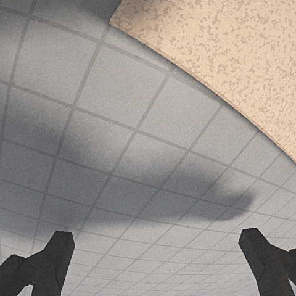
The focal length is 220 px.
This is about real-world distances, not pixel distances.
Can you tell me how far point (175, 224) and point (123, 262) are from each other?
2.13 inches

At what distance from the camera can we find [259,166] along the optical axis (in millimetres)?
95

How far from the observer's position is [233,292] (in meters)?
0.254

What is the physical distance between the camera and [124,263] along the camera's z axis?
13.9 cm

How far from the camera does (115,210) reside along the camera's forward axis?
0.100m

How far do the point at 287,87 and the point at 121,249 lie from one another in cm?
12.0

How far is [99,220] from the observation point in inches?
4.10

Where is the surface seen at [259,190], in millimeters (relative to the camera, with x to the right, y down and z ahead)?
(59, 22, 107)

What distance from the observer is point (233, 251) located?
0.497 feet

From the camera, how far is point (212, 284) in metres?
0.203

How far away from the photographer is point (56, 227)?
10.5 centimetres

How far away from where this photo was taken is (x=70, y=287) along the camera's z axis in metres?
0.165

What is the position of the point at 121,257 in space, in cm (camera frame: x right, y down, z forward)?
(-1.7, 7.0, 13.2)

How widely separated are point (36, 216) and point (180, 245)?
0.087 metres

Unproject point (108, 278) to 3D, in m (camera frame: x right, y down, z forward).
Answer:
(-0.031, 0.103, 0.154)
